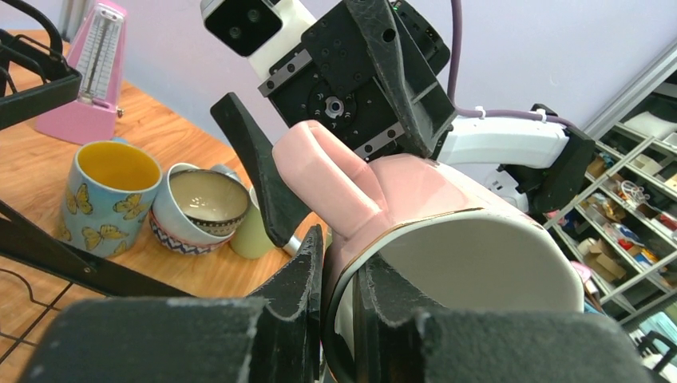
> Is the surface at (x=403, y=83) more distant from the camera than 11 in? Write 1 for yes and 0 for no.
0
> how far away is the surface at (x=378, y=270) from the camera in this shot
approximately 3.8 in
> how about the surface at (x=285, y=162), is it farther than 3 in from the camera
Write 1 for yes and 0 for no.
1
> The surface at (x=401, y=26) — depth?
approximately 8.2 in
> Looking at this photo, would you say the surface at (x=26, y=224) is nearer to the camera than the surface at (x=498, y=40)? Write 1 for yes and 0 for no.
1
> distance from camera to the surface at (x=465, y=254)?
approximately 4.8 in
